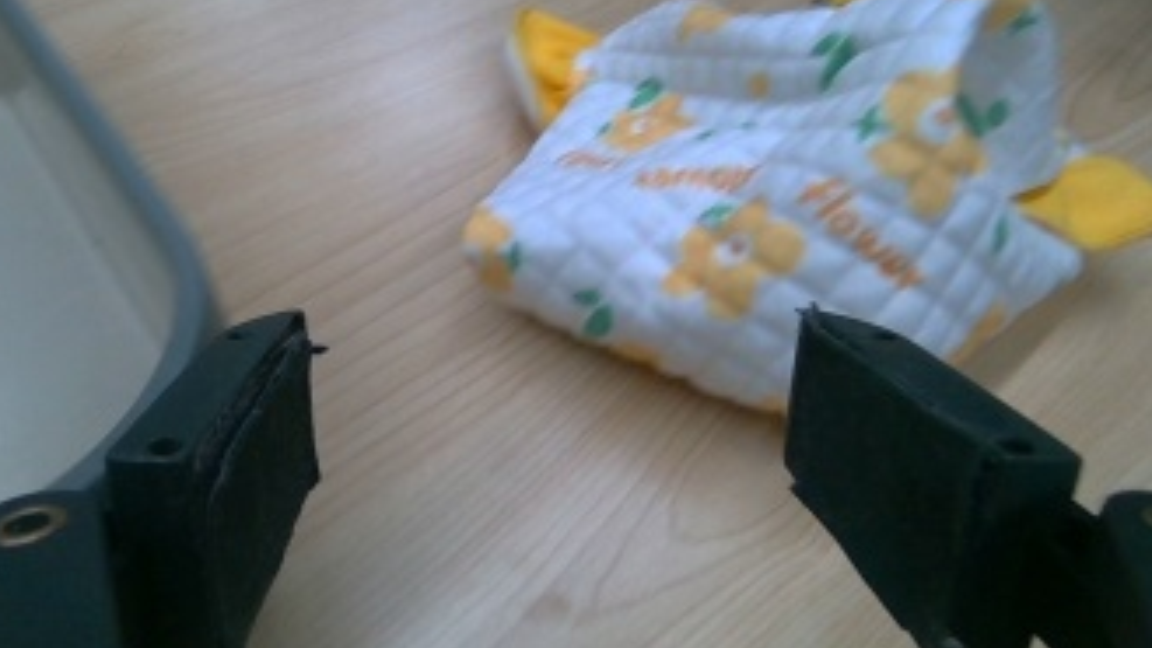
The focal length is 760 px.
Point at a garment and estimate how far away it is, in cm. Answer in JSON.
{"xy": [782, 197], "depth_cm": 16.4}
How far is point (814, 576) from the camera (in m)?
0.174
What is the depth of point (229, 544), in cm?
7.3
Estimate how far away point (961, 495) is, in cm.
7.0
